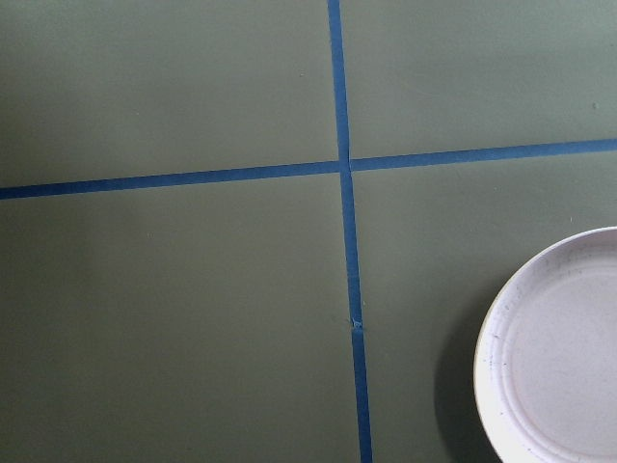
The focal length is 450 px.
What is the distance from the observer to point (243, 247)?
1.243 ft

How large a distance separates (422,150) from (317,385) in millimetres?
214

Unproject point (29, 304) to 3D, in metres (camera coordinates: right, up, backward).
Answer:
(-0.242, -0.061, -0.388)

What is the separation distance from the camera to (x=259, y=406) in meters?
0.378

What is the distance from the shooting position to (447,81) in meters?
0.369

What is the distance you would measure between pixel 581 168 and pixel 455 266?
12.9 centimetres

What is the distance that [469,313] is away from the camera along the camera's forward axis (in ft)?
1.217

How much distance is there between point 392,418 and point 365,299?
0.332 feet

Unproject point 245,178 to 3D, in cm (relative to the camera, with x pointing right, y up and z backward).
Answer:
(-5.4, 4.7, -37.8)

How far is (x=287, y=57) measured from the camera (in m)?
0.375

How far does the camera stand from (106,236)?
0.385 meters

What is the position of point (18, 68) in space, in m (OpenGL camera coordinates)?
(-0.252, 0.145, -0.388)

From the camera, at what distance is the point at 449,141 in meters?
0.369

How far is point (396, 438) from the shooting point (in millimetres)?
373

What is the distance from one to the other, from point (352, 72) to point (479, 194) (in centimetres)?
14.5

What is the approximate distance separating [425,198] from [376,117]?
7.8cm

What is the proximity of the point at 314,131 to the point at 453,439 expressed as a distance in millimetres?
281

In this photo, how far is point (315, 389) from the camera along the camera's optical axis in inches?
14.81
